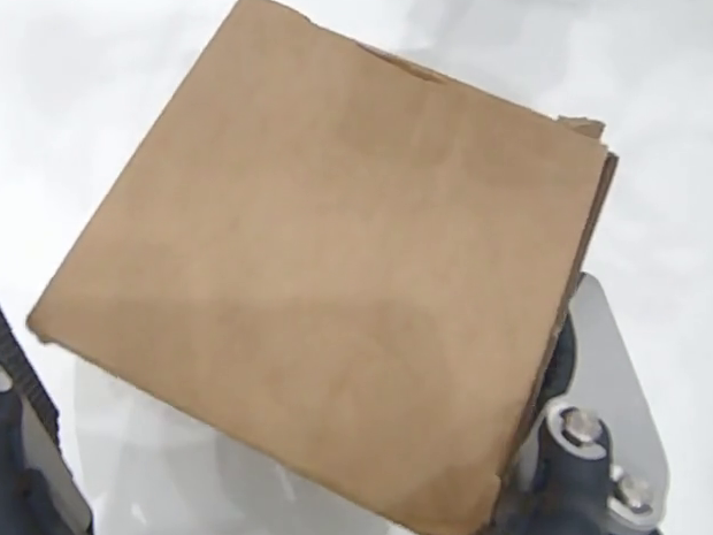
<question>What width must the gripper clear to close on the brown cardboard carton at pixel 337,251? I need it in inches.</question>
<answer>3.2</answer>
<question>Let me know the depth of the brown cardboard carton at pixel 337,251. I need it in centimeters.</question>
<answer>9.7</answer>
